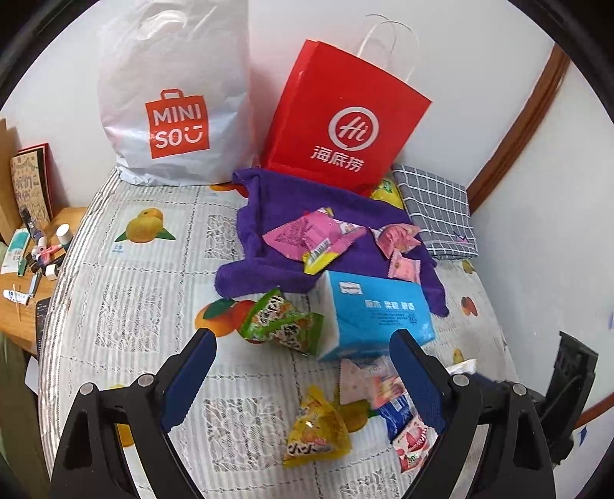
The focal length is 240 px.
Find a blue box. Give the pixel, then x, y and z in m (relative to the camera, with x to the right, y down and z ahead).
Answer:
(378,313), at (0.083, 0.051, 0.247)

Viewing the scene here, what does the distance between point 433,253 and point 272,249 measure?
342mm

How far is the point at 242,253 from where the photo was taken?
302 mm

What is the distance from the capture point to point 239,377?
0.212 meters

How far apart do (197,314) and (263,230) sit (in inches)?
5.97

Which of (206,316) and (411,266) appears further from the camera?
(411,266)

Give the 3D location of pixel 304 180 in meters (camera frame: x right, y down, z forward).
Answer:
(0.004, -0.151, 0.398)

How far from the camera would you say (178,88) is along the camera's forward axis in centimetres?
19.5

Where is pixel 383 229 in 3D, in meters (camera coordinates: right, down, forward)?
(0.145, -0.067, 0.402)

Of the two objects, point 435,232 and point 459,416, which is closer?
point 459,416

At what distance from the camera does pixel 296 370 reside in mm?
237

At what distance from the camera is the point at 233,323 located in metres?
0.243

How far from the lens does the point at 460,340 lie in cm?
36.1

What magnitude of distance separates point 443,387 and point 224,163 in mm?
368

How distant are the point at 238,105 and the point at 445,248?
1.622 ft

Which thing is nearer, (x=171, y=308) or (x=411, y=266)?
(x=171, y=308)

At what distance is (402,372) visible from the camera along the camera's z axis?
93 mm

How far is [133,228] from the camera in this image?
0.256 m
